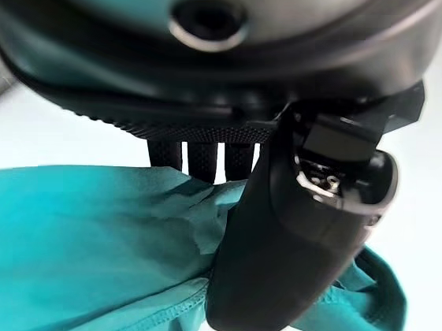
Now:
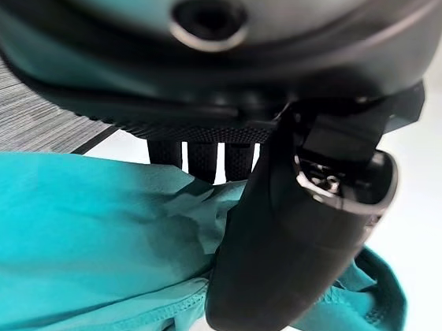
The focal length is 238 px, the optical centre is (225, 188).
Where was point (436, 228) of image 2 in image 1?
hidden
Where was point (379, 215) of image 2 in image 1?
on the gripper
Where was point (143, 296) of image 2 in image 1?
moved
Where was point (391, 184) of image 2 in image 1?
on the gripper
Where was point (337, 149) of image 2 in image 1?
on the gripper
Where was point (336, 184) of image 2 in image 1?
on the gripper
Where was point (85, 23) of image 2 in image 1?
on the gripper
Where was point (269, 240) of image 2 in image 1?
on the gripper
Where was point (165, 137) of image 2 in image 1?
on the gripper
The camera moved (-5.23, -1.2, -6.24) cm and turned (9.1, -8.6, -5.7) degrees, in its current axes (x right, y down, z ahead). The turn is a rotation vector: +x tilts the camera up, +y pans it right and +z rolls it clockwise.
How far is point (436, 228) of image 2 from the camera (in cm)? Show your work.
In image 1: hidden, so can't triangulate
Depth: about 36.5 cm
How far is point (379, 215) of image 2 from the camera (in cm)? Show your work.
In image 1: it moves with the camera, so can't triangulate
Depth: about 5.7 cm
